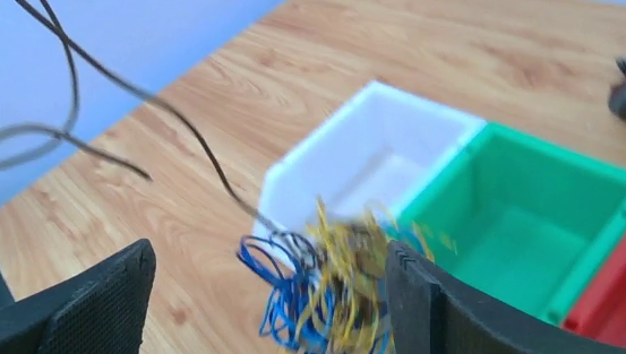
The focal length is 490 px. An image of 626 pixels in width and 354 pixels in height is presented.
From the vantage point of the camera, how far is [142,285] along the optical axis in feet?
0.439

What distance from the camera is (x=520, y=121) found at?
49.5cm

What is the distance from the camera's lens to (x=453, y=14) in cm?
65.3

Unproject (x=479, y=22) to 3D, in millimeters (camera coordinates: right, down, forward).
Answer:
(209, -195, 625)

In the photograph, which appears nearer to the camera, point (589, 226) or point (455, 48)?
point (589, 226)

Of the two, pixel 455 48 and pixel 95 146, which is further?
pixel 95 146

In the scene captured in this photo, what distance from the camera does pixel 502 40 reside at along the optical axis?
59.0 centimetres

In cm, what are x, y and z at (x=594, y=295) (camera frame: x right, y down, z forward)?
(15.9, 6.7, 27.9)

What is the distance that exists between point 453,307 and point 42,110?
695mm

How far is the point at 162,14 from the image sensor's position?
71.2 centimetres

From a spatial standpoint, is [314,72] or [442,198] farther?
[314,72]

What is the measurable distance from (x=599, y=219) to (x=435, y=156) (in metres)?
0.144

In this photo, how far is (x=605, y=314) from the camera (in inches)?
12.44

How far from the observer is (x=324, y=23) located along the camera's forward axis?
0.722 metres

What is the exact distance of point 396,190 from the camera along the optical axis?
1.542ft

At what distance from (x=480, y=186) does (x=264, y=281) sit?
0.668 ft

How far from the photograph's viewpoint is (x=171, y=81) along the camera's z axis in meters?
0.744

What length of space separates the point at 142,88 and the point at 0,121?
199 millimetres

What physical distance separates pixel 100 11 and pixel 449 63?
46.5 centimetres

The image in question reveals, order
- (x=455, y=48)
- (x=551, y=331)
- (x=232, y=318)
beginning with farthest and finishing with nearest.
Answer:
(x=455, y=48) > (x=232, y=318) > (x=551, y=331)

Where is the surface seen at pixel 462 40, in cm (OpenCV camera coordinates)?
(18.3, -16.8, 61.0)

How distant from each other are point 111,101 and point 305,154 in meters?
0.420

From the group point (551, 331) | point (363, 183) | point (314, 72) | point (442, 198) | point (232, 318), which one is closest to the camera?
point (551, 331)
